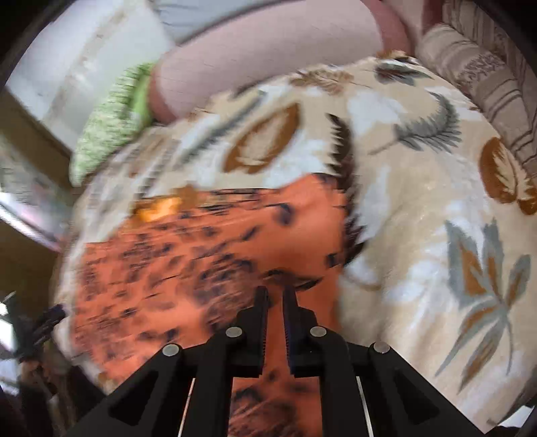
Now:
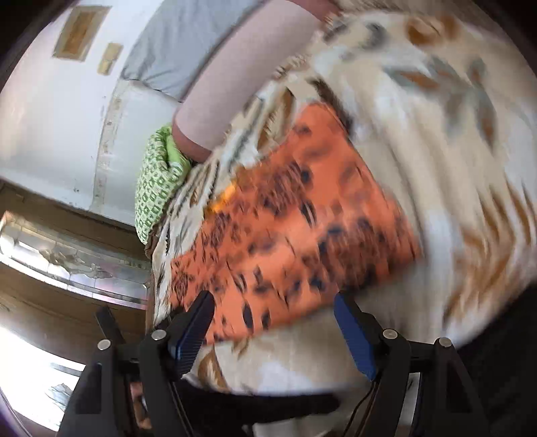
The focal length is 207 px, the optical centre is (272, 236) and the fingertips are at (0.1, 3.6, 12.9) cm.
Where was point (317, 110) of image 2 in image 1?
[321, 193]
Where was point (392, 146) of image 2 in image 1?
[385, 329]
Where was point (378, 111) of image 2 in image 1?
[402, 290]
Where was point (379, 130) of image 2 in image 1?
[385, 302]
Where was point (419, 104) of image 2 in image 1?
[448, 312]
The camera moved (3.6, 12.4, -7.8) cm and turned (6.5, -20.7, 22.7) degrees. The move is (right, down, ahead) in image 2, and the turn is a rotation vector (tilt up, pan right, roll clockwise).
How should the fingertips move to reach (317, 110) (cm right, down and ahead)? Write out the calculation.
Same point in image 1: (321, 193)
Lens distortion: too large to triangulate
Depth ~ 23.7 cm
Right of the camera ~ 6.2 cm
Down from the camera ~ -17.1 cm
Offset = (right, down, depth) - fingertips = (6.2, -17.1, 23.7) - (0.1, 3.6, 12.9) = (6.1, -20.7, 10.8) cm
Is that point where the fingertips would close? no
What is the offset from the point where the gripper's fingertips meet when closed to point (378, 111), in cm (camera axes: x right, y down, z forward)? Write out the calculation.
Same point in image 1: (402, 290)
Lens distortion: significant, but it mostly cancels in the depth
Without the rotation = (402, 290) rotated by (-6.5, 20.7, -22.7) degrees = (575, 245)
Disparity in x = 575 - 378 = 197 px
Pixels from centre = 575 - 272 = 303 px
Depth = (focal length * move right - pixels from centre * move ahead) / disparity = (207 * 3.6 - 303 * (-7.8)) / 197 = (745.2 - (-2363.4)) / 197 = 3108.6 / 197 = 15.8 cm
Right of the camera ~ 10.7 cm
Down from the camera ~ -12.6 cm
Offset = (right, down, depth) - fingertips = (10.7, -12.6, 15.8) - (0.1, 3.6, 12.9) = (10.6, -16.2, 2.9) cm
Is that point where the fingertips would close? no
